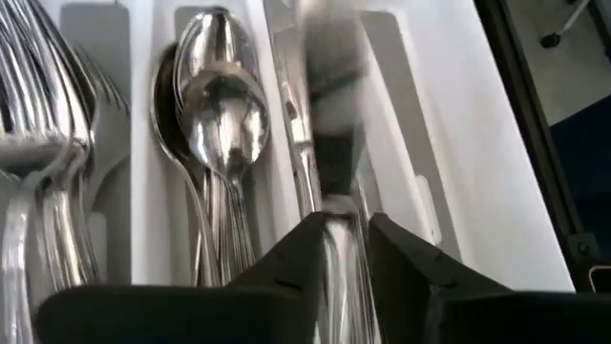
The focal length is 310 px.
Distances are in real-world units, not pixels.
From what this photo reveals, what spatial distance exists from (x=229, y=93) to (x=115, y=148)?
0.058 metres

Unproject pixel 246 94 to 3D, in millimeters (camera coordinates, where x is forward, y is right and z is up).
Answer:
(153, -31, 40)

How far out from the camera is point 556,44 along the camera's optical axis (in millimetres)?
1367

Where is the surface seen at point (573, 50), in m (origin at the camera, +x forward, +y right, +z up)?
(1.406, 1.218, 0.576)

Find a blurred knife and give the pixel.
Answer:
[328,114]

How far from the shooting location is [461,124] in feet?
0.616

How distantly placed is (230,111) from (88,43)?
0.094 meters

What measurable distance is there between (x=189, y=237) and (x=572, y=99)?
5.661 ft

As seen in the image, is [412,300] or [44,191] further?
[44,191]

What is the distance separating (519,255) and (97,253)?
0.664 ft

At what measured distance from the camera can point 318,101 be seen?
6.74 inches

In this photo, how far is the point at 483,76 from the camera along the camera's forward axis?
6.81 inches

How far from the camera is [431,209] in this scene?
18.5 centimetres

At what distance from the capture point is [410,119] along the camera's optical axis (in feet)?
0.657

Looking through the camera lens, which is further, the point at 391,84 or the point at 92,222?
the point at 391,84

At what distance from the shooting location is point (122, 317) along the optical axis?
0.036 metres

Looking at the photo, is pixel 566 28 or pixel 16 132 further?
pixel 566 28

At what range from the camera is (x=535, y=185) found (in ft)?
0.503
